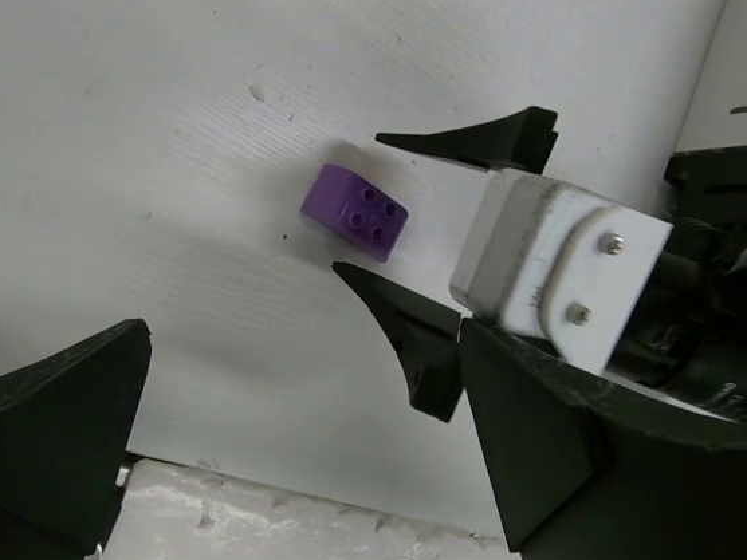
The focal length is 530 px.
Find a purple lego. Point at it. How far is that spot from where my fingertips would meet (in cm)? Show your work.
Where the fingertips would meet: at (300, 329), depth ≈ 14.9 cm
Purple lego: at (342, 201), depth ≈ 28.8 cm
Forward = object depth - fingertip depth = 28.8 - 14.9 = 13.9 cm
Right of the fingertips ≈ 1.7 cm
Down from the fingertips ≈ -5.5 cm
Total distance = √(forward² + right² + down²) = √(13.9² + 1.7² + (-5.5)²) = 15.0 cm
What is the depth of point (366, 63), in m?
0.308
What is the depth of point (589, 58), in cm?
38.8
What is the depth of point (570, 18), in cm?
37.6
